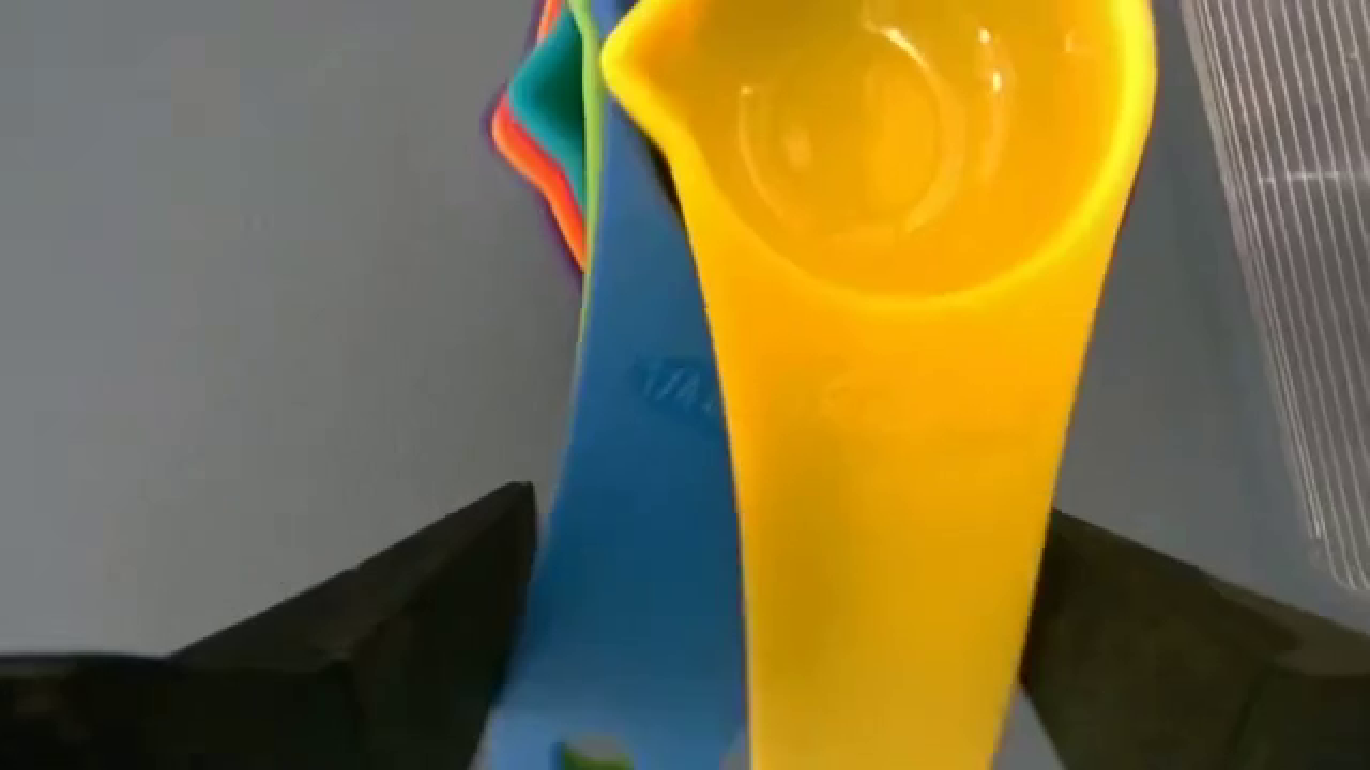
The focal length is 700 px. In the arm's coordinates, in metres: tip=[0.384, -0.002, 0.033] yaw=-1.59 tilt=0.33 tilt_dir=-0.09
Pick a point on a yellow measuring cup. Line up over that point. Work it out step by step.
Yellow measuring cup: pixel (902, 137)
Going straight down, the gripper lands at: (755, 511)
Gap right in the image: about 0.011 m
Gap up in the image: about 0.046 m
Image right, in the arm's axes = (cos(yaw), sin(yaw)) = (cos(-1.59), sin(-1.59)) = (-0.019, -1.000)
Image up, in the arm's axes = (-sin(yaw), cos(yaw)) = (1.000, -0.019)
Move = gap right * image right + gap up * image up = 0.011 * (-0.019, -1.000) + 0.046 * (1.000, -0.019) = (0.046, -0.012) m
Goal = tip + move = (0.384, -0.002) + (0.046, -0.012) = (0.430, -0.014) m
Distance to move = sqrt(0.046^2 + (-0.012)^2) = 0.048 m
Lined up to begin with (within 0.02 m)? 0.048 >= 0.02, so no
